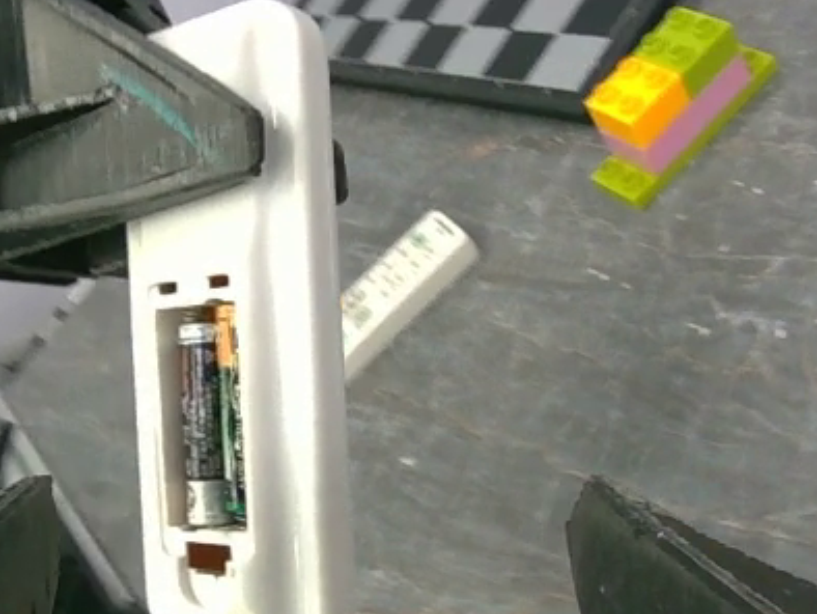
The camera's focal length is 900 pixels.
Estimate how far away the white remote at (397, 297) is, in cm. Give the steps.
Actual size ≈ 3.8 cm
Edge pixels: (369, 269), (416, 316)
Size in pixels = √((416 - 369)² + (316 - 269)²) = 66 px
Depth = focal length × actual size / size in pixels = 900 × 3.8 / 66 = 51.8 cm
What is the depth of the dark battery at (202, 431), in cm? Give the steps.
Actual size ≈ 4.4 cm
Edge pixels: (193, 313), (210, 526)
Size in pixels = √((210 - 193)² + (526 - 313)²) = 214 px
Depth = focal length × actual size / size in pixels = 900 × 4.4 / 214 = 18.5 cm
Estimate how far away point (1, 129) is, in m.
0.19
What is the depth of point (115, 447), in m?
0.60
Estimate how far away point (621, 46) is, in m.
0.47
